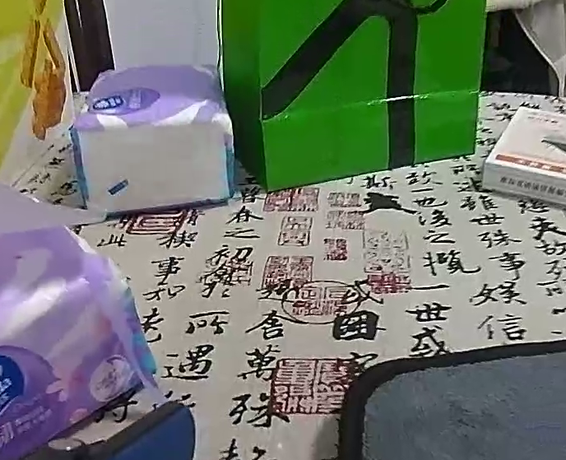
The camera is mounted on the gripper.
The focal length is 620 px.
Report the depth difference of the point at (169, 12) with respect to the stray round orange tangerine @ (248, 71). Can't see any stray round orange tangerine.
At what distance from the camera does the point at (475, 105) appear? About 44.2 centimeters.
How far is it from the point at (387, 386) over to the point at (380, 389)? About 0.3 centimeters.
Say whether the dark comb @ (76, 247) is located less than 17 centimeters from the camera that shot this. No dark comb in view.
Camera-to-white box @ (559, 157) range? About 39.7 centimeters.
